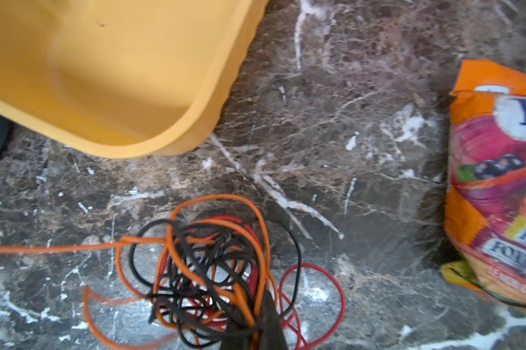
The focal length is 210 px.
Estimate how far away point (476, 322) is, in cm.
15.5
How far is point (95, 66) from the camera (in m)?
0.161
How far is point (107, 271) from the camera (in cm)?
16.1
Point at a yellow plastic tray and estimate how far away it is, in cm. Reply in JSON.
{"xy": [114, 75], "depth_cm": 16.1}
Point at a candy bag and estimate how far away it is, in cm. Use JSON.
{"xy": [500, 188], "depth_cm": 13.0}
